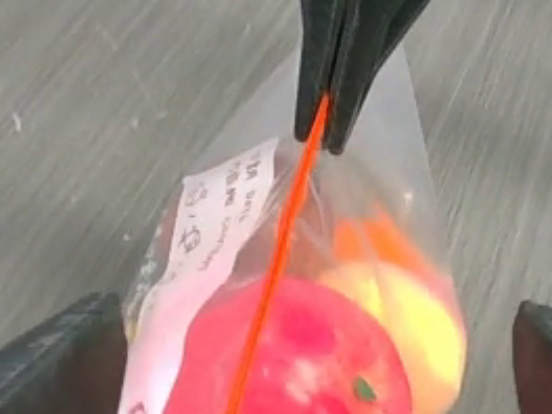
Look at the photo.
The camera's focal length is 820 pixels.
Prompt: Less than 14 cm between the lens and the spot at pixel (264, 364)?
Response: No

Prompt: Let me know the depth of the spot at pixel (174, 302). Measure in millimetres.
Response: Estimated at 230 mm.

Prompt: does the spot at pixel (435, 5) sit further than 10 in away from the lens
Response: Yes

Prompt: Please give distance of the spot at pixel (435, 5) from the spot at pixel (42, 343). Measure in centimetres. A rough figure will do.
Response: It's about 55 cm.

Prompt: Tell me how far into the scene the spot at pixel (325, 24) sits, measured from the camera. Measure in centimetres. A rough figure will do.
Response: Roughly 22 cm.

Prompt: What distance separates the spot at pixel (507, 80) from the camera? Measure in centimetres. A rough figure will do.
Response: It's about 58 cm away.

